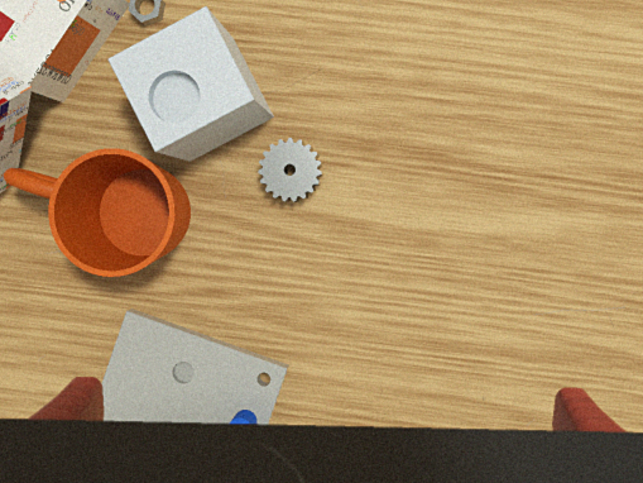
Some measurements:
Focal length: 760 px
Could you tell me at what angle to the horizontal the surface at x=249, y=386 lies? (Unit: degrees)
Around 0°.
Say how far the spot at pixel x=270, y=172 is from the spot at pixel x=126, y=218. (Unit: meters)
Around 0.10 meters.
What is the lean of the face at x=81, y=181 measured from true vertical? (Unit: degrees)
Around 6°.
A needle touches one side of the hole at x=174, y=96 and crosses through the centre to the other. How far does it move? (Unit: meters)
Around 0.03 meters.
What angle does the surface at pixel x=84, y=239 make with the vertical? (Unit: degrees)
Around 6°.
